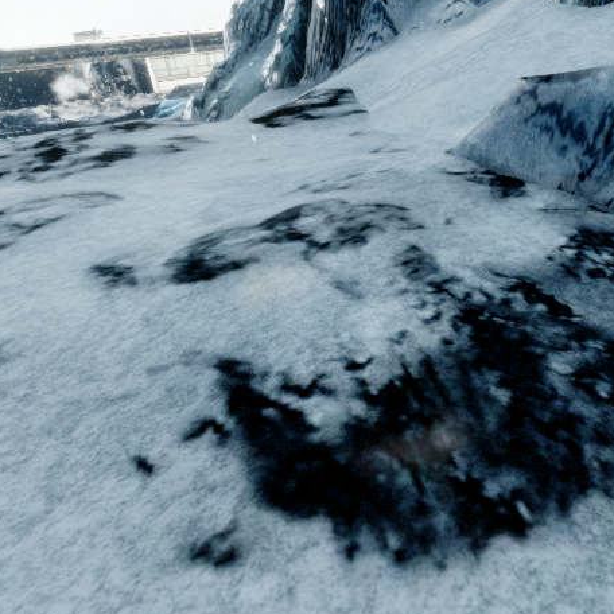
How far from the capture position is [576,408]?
103 centimetres

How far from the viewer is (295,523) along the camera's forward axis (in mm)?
808

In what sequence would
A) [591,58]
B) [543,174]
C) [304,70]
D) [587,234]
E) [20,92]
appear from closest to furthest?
1. [587,234]
2. [543,174]
3. [591,58]
4. [304,70]
5. [20,92]

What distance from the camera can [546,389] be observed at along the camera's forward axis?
1.08 m

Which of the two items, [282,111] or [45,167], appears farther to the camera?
[282,111]

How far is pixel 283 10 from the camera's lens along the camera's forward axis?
13763mm

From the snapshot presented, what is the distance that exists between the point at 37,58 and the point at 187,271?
54313 millimetres

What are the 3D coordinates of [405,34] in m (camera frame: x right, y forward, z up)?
(1.93, 8.69, 5.11)

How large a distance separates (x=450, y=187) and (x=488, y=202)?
0.28 meters

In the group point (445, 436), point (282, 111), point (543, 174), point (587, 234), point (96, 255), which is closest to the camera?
point (445, 436)

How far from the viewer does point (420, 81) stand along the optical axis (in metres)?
6.08

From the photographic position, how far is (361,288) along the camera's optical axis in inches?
61.1

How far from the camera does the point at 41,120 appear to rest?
2941 cm

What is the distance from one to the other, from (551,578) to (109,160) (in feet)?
17.7

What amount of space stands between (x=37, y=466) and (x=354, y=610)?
853 millimetres

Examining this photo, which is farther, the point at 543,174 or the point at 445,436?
the point at 543,174

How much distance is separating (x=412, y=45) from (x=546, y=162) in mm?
6610

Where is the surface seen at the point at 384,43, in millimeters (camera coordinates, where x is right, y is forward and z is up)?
(1551, 8891, 5038)

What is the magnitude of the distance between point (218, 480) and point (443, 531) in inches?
19.0

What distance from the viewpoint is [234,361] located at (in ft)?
4.21

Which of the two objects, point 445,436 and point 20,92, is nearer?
point 445,436

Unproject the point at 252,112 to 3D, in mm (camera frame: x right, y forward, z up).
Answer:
(-1274, 11279, 4673)

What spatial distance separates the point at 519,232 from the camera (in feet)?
6.39
